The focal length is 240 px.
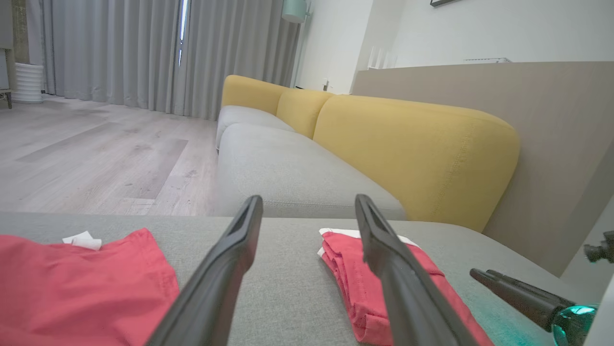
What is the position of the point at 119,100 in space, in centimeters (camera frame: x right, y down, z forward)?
(-237.6, -106.0, 287.1)

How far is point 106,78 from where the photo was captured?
107.93 inches

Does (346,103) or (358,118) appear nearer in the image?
(358,118)

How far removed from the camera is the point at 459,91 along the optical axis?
1.027 m

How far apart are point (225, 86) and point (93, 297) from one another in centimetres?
276.7

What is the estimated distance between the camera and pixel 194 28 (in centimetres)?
286.0

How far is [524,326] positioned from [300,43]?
3.617 metres

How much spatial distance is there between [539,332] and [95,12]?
408.6 centimetres

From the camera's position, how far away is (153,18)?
2687mm

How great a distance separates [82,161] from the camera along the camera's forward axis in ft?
4.090

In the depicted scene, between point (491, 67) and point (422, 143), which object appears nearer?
point (422, 143)

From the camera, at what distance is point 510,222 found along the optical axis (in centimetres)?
79.1

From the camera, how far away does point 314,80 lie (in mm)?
2600

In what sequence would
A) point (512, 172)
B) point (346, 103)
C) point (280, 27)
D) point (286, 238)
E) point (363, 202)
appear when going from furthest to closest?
point (280, 27) → point (346, 103) → point (512, 172) → point (286, 238) → point (363, 202)

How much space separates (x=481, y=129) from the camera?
680mm

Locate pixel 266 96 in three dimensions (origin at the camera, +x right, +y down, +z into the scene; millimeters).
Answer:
(-453, -981, 2617)

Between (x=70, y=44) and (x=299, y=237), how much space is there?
380.7 centimetres

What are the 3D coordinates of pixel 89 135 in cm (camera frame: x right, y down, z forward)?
(-158.3, -35.2, 164.3)

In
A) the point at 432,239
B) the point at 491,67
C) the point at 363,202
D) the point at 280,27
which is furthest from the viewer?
the point at 280,27

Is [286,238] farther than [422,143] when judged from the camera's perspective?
No

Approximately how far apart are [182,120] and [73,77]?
1.337 m

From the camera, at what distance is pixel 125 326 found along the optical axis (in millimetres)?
159

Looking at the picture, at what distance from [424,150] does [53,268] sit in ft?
2.853
